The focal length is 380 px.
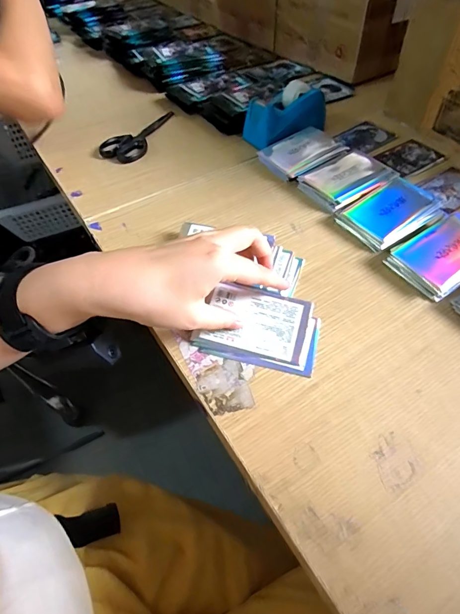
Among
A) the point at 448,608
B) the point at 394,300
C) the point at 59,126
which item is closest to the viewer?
the point at 448,608

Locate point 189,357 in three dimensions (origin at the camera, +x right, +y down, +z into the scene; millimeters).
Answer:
(-34, 42, 317)

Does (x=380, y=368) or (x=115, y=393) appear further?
(x=115, y=393)

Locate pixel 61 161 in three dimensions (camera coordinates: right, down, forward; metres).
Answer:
(-0.230, -0.198, 0.515)

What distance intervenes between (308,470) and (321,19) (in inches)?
28.30

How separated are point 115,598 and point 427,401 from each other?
0.994 feet

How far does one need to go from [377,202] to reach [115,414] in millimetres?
890

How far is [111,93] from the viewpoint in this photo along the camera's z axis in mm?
643

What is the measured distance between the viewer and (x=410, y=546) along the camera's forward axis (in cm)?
23.4

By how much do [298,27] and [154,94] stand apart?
291mm

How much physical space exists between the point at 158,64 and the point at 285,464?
633mm

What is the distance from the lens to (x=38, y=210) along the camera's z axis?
666mm

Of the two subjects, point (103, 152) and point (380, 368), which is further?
point (103, 152)

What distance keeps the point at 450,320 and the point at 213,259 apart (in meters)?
0.229

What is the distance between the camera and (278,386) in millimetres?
301

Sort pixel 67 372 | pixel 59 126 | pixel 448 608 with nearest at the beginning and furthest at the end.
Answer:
pixel 448 608
pixel 59 126
pixel 67 372

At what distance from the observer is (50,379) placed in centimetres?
104.3

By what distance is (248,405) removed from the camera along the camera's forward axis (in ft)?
0.953

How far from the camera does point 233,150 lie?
520 mm

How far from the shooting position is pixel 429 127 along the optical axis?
1.740ft

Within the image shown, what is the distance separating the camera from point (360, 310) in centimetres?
34.7

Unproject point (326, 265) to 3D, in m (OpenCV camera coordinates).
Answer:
(0.097, -0.041, 0.380)

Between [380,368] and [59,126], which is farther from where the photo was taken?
[59,126]
